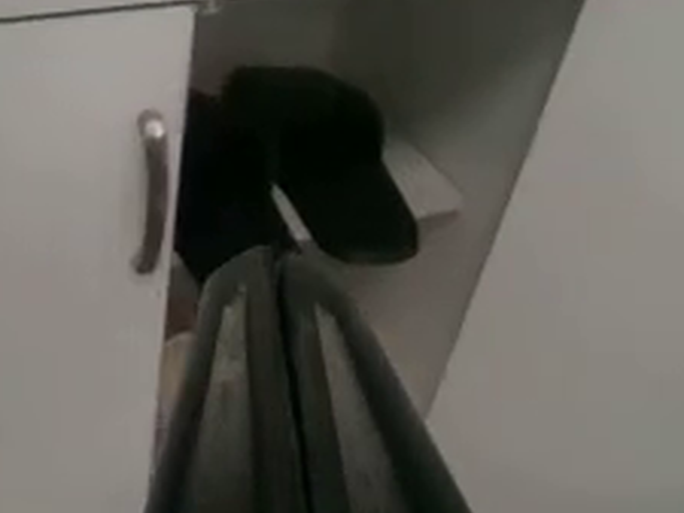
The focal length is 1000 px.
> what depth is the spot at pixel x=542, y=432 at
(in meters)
0.652 meters.
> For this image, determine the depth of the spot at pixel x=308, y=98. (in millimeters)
649 millimeters.
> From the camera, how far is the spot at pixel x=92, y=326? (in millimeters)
449 millimeters.
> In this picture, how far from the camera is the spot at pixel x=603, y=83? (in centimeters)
51.6 centimeters.
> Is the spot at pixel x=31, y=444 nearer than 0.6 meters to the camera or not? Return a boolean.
True
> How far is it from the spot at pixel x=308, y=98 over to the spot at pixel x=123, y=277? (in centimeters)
24.7 centimeters.
